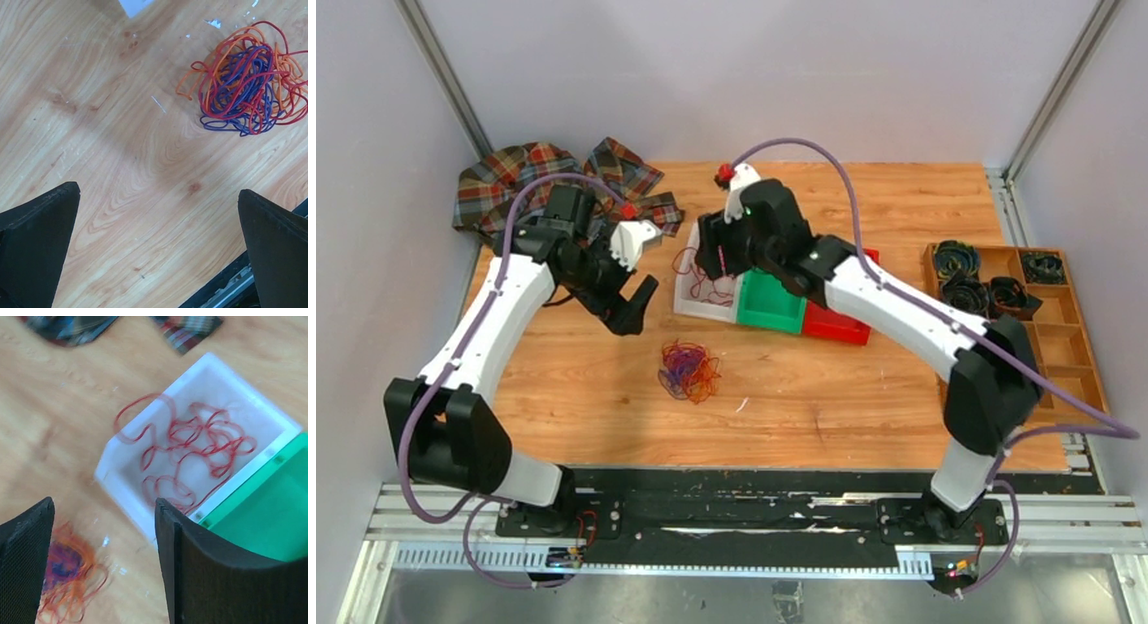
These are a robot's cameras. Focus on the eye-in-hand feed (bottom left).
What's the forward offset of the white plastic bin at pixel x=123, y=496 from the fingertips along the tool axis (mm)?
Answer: approx. 99 mm
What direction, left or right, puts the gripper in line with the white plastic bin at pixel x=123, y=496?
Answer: right
